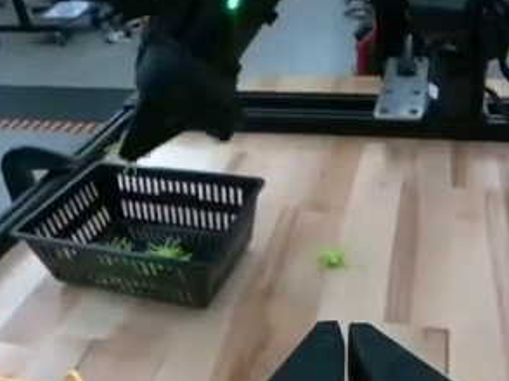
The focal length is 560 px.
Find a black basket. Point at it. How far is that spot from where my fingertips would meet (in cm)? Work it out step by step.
Where the fingertips would meet: at (346, 347), depth ~ 11.0 cm
Black basket: at (90, 250), depth ~ 37.9 cm
Ahead = object depth - fingertip depth = 37.9 - 11.0 = 26.9 cm
Right of the fingertips ~ -14.7 cm
Down from the fingertips ~ -1.8 cm
Total distance = sqrt(ahead**2 + right**2 + down**2) = sqrt(26.9**2 + (-14.7)**2 + (-1.8)**2) = 30.7 cm
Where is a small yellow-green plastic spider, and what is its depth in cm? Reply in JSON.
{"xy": [333, 255], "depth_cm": 43.2}
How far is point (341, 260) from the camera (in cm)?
42.9
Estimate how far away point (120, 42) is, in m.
3.82
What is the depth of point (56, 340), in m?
0.38
